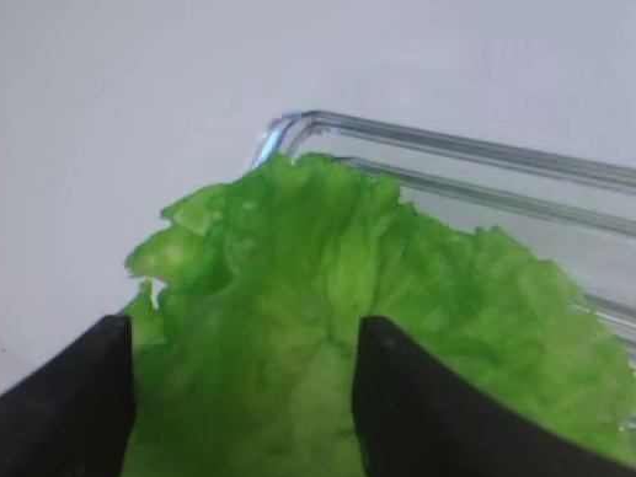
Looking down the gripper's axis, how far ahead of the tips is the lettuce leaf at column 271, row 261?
0.028 metres.
